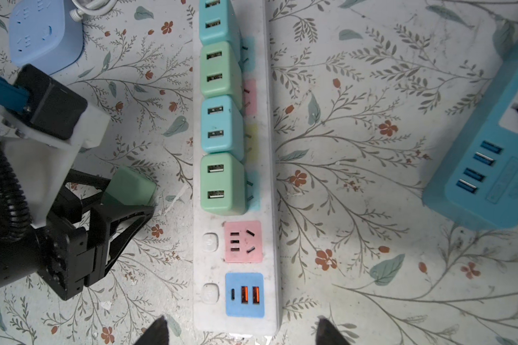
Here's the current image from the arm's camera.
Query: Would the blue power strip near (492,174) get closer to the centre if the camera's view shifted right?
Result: yes
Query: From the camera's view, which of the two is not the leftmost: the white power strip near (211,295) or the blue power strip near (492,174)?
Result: the blue power strip
